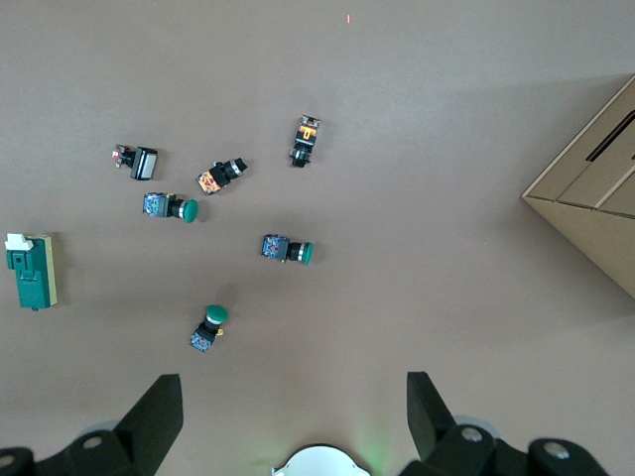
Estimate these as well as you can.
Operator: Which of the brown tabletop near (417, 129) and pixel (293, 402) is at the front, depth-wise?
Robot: The brown tabletop near (417, 129)
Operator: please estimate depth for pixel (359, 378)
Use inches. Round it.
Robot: Approx. 27 in
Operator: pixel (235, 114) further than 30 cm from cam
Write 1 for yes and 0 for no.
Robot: 1
